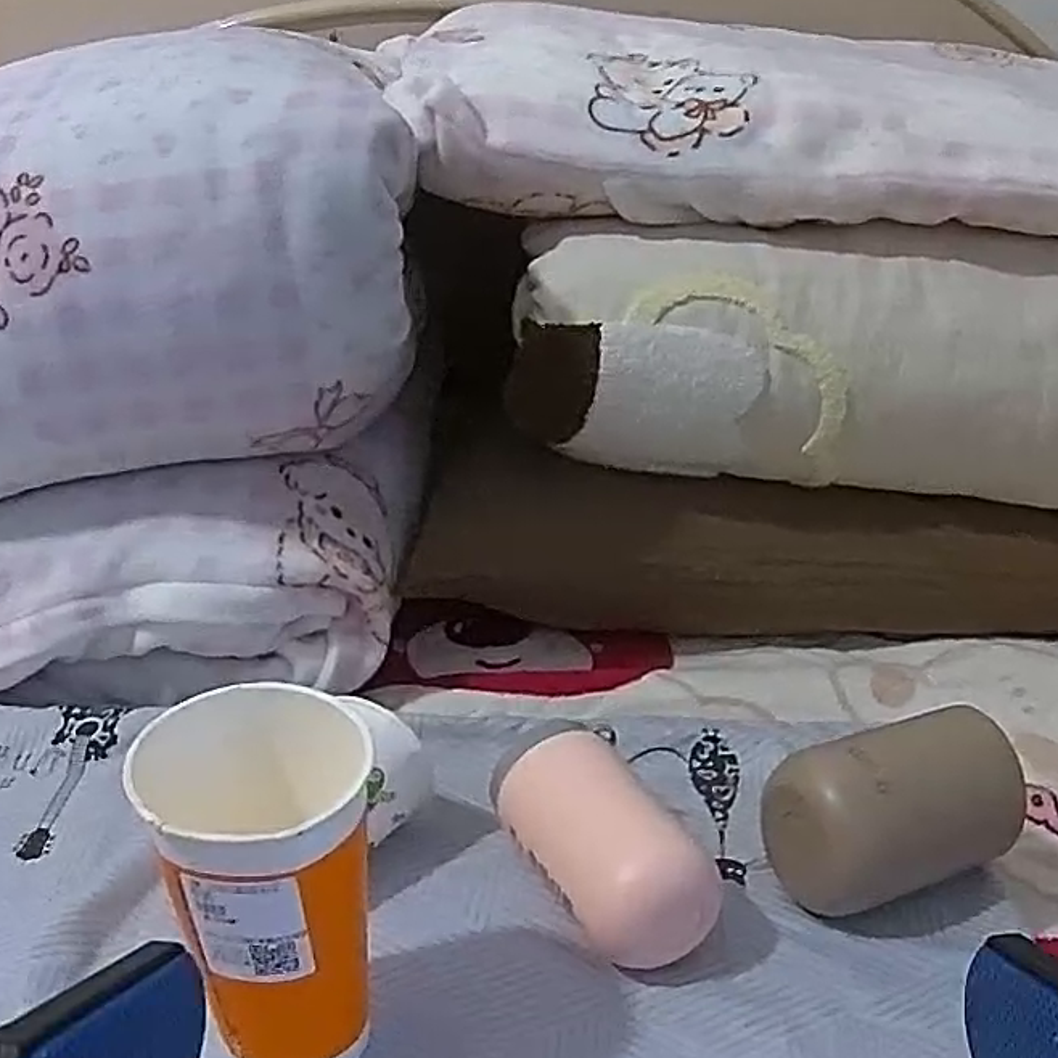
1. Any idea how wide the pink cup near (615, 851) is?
roughly 0.061 m
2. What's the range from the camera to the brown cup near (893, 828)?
roughly 0.489 m
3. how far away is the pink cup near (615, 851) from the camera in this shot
roughly 0.480 m
